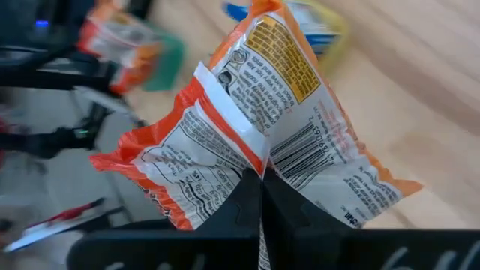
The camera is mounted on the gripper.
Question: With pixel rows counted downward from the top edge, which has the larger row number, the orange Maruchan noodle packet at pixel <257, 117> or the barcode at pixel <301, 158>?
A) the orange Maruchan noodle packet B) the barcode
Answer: B) the barcode

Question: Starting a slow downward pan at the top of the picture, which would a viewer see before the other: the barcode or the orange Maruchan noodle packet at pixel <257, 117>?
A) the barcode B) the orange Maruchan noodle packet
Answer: B) the orange Maruchan noodle packet

